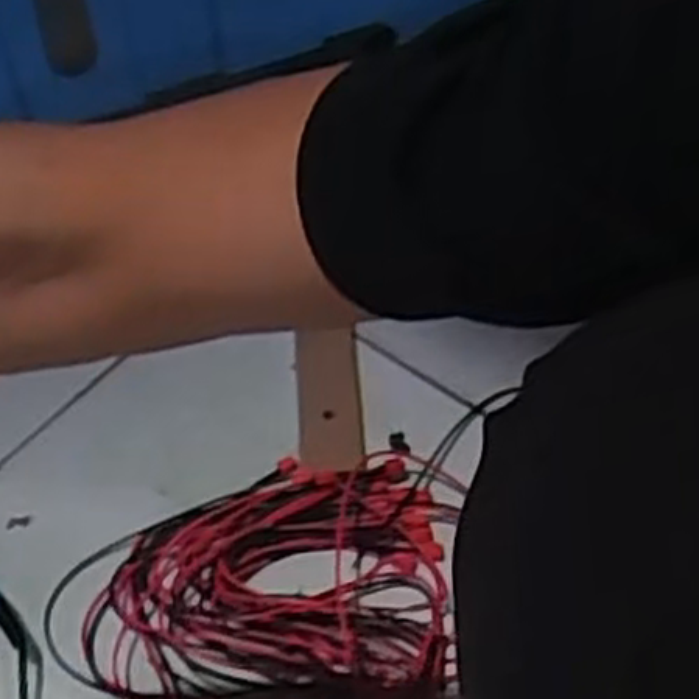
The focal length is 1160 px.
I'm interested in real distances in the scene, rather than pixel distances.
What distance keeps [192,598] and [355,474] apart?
0.132m

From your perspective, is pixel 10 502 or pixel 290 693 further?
pixel 10 502

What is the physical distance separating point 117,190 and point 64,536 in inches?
19.94

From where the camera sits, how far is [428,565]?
2.400ft

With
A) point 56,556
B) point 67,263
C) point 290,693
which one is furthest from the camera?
point 56,556

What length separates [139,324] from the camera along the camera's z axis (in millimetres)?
323

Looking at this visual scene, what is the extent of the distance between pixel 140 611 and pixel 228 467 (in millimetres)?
114

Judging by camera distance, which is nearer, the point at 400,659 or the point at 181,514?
the point at 400,659

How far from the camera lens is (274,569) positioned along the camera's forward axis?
2.383 ft

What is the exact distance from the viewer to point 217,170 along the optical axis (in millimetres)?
294

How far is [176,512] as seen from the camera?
0.767 meters

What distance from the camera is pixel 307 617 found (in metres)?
0.704

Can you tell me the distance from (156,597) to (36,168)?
0.459 meters

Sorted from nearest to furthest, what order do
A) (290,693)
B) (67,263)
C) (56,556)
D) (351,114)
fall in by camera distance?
(351,114), (67,263), (290,693), (56,556)

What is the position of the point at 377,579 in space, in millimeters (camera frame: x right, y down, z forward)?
(17, 143, 723)

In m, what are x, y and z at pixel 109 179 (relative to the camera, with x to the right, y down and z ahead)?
(-0.062, -0.044, 0.300)

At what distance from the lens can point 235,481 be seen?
778 mm

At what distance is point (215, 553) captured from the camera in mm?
729

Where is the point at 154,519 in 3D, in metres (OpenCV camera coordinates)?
(-0.128, 0.112, 0.767)

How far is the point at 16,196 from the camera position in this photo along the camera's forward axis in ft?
1.003

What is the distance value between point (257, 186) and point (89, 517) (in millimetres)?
519

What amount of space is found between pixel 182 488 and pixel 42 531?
0.313 feet
